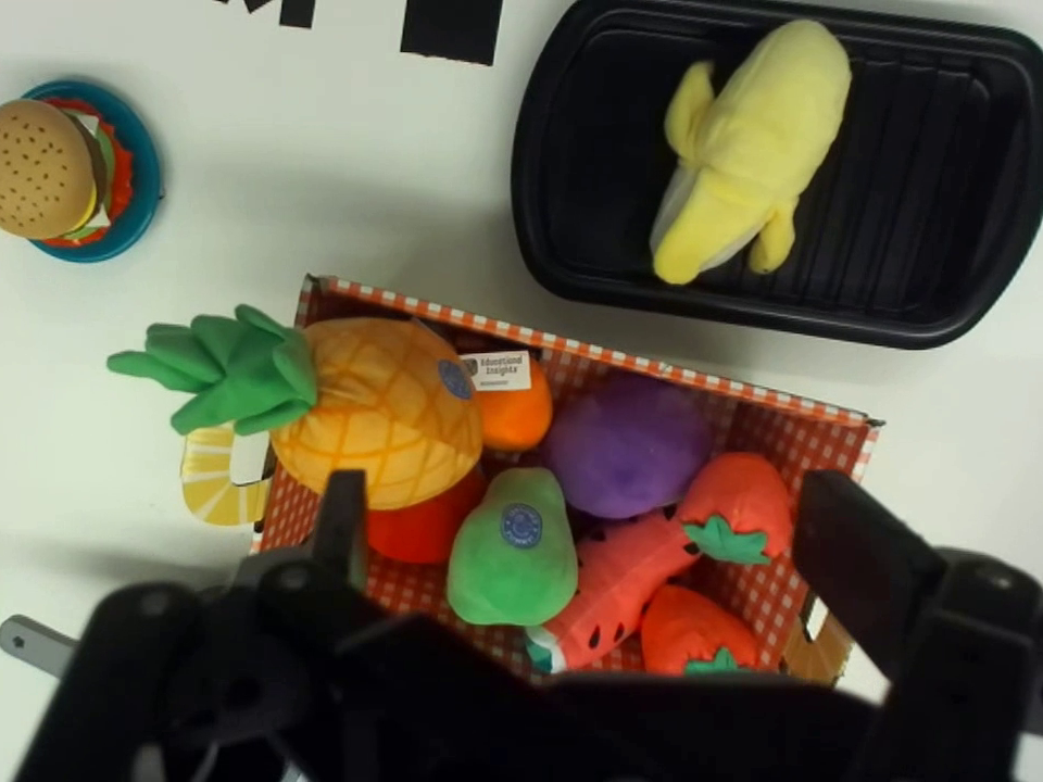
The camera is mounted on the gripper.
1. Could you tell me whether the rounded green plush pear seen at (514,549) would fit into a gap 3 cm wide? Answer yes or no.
No.
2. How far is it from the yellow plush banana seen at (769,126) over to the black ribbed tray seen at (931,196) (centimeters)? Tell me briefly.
That's roughly 12.0 cm.
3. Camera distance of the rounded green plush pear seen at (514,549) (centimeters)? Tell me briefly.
Depth: 36.9 cm.
